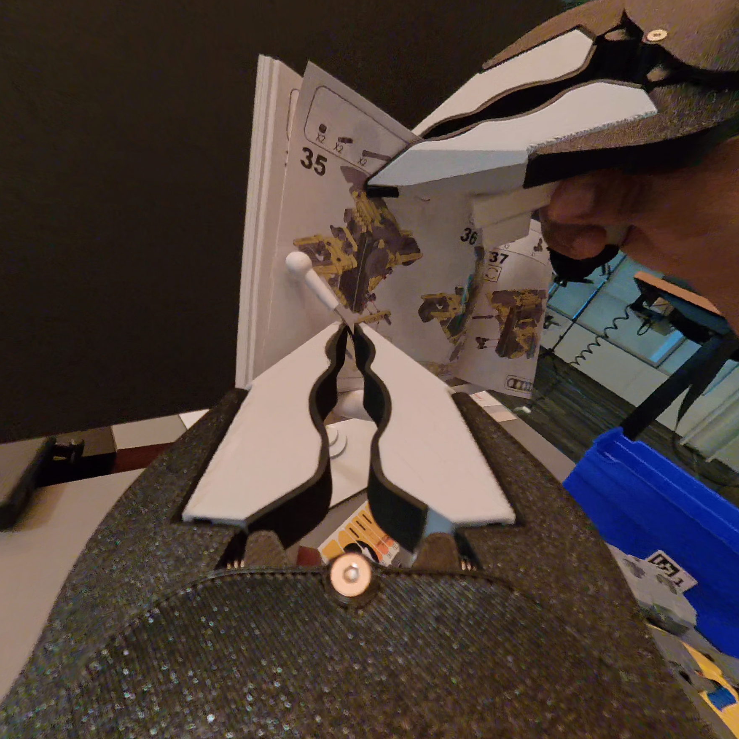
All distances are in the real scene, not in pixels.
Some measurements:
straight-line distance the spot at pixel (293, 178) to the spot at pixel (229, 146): 24 mm
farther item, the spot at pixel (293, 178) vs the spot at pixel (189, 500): the spot at pixel (293, 178)
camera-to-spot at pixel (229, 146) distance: 114 mm
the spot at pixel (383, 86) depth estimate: 154 mm
